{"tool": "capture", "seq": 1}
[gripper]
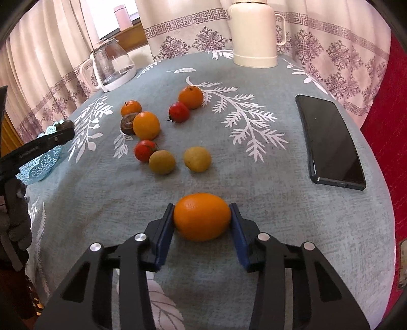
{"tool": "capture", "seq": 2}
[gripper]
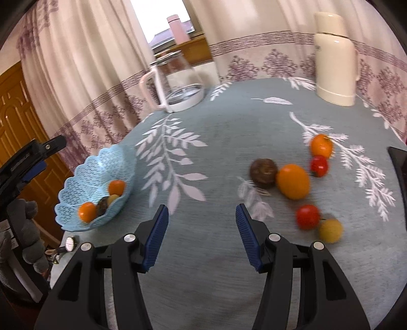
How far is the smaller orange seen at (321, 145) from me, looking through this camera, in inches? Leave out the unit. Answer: 6.6
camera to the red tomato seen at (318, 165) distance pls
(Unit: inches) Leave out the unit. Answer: 6.2
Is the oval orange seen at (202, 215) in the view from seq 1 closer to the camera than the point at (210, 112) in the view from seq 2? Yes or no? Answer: Yes
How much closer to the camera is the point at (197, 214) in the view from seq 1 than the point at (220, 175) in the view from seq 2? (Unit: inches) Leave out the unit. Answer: 5.3
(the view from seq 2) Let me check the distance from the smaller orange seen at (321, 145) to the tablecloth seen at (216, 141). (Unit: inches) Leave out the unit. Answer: 7.3
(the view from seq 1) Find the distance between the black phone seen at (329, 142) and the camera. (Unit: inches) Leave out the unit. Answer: 5.4
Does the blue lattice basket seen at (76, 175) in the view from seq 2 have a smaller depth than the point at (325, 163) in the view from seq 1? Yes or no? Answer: No
